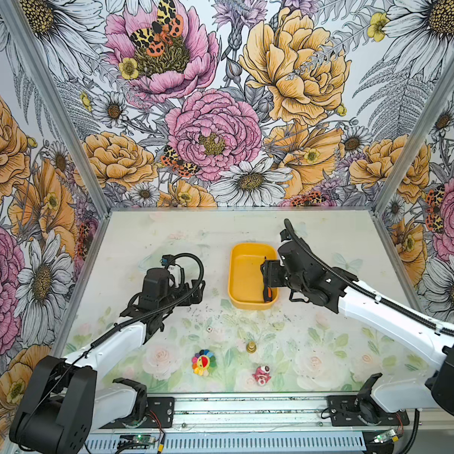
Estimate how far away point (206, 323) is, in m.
0.913
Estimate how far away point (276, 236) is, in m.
1.156
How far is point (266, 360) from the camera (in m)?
0.843
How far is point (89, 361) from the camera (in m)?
0.465
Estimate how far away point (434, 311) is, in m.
0.951
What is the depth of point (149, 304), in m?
0.688
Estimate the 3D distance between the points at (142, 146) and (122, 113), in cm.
12.9
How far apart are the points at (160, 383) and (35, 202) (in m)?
0.632
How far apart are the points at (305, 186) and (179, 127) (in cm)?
55.6
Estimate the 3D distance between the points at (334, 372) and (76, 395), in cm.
68.3
